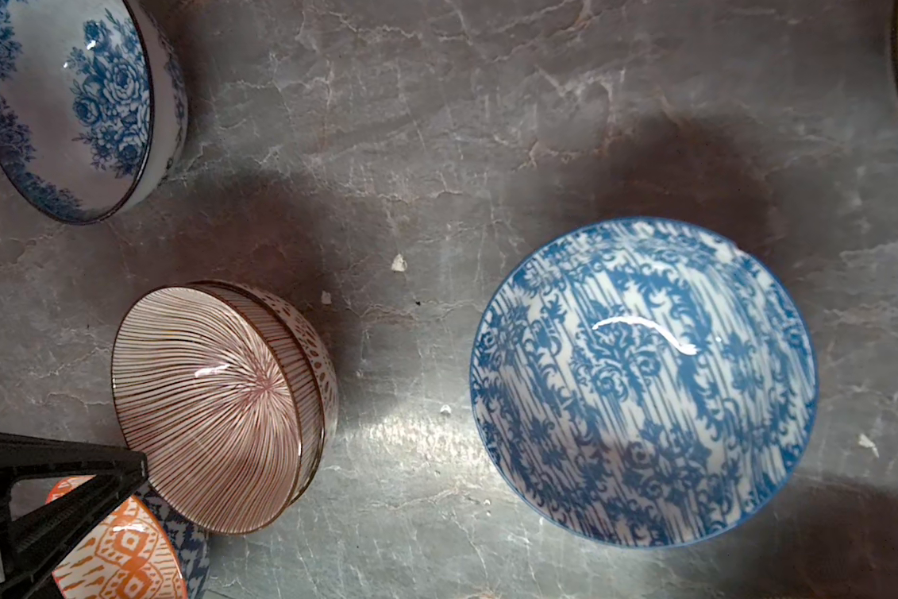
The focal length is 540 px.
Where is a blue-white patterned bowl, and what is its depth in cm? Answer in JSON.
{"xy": [644, 360], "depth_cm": 23.7}
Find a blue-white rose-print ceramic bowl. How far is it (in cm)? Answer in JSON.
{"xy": [78, 68], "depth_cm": 29.6}
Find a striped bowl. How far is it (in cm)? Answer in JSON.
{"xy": [215, 383], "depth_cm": 29.5}
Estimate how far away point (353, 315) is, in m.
0.292
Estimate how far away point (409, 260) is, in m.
0.274
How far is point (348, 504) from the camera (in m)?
0.324
